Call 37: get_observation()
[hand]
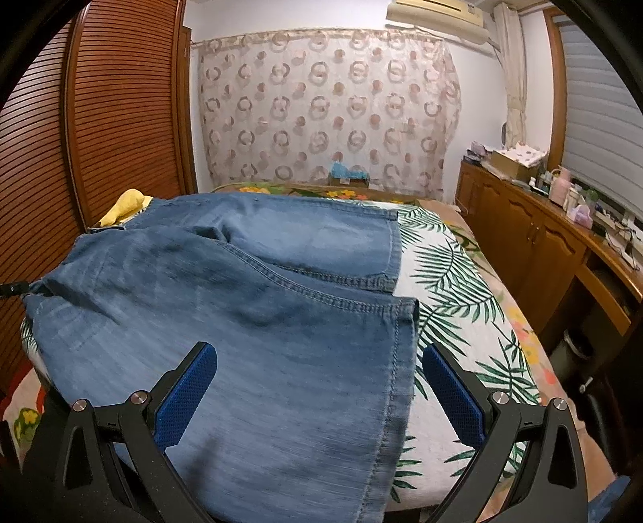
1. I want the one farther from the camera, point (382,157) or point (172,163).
The farther one is point (382,157).
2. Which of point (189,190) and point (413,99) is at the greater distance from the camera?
Farther: point (413,99)
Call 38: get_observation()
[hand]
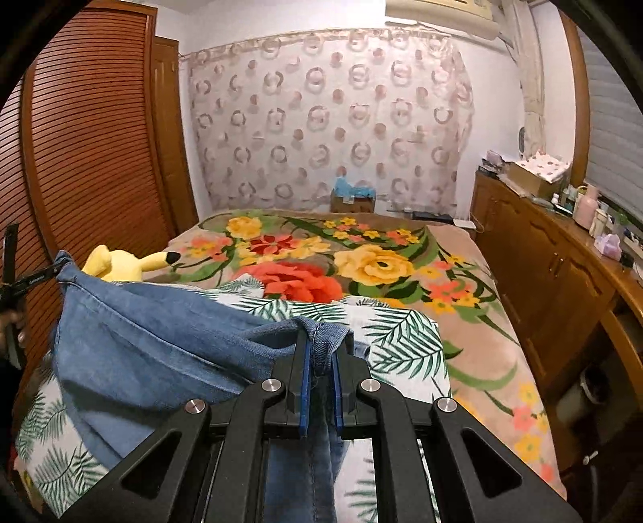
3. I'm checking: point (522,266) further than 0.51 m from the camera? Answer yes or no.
Yes.
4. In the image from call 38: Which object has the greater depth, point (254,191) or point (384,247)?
Looks like point (254,191).
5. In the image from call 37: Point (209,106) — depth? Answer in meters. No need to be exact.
Somewhere near 1.8 m.
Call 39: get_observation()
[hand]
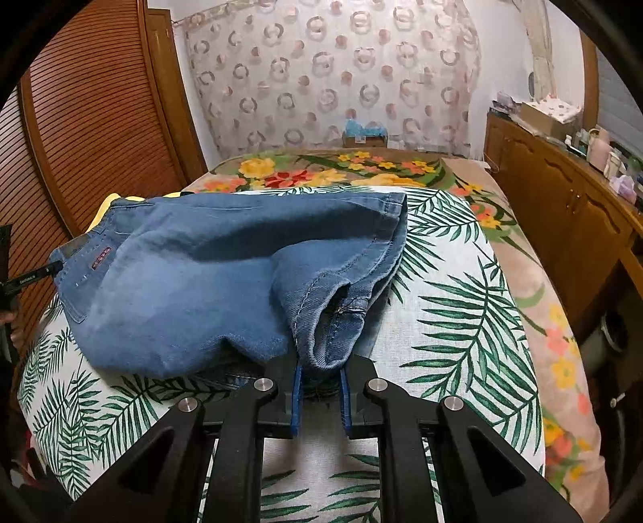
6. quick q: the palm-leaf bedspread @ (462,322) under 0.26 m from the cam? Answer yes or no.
Yes.
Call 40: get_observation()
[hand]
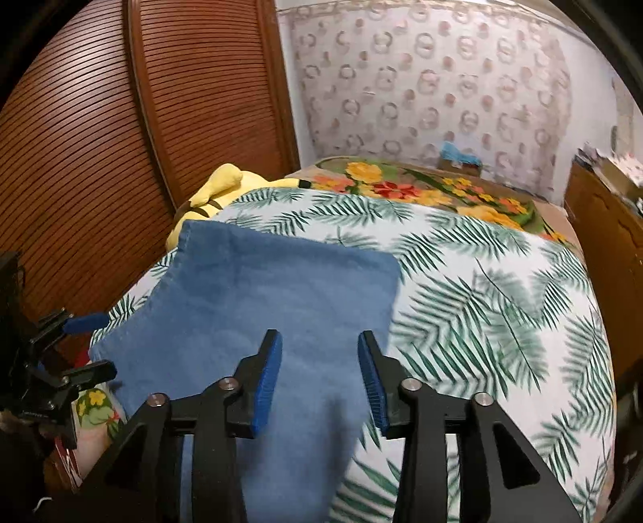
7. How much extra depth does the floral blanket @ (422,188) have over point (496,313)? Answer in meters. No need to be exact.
0.9 m behind.
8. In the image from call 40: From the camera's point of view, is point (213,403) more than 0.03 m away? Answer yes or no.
Yes.
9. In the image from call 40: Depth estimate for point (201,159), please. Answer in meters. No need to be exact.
Roughly 0.8 m from the viewpoint.
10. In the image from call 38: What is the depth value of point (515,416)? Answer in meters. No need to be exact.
About 0.4 m.
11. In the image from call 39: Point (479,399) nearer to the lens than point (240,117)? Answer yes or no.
Yes.
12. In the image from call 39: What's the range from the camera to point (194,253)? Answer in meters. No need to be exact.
I'd estimate 0.2 m.
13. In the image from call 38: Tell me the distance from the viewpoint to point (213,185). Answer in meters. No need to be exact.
About 2.2 m.
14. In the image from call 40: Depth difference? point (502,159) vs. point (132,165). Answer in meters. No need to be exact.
Just about 0.8 m.
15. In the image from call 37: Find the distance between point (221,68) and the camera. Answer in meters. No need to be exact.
Roughly 1.5 m.
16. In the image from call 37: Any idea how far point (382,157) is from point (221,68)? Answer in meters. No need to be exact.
Just about 1.6 m.
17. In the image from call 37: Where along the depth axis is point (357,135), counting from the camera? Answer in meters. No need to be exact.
The depth is 1.9 m.
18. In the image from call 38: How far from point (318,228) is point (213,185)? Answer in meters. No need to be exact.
About 1.6 m, straight-line.
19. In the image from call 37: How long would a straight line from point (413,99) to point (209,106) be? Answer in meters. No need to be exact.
About 1.7 m, straight-line.
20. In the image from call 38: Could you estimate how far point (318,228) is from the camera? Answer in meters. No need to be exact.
Its depth is about 1.1 m.
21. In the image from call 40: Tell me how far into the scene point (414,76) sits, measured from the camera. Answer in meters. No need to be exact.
Roughly 1.3 m from the viewpoint.
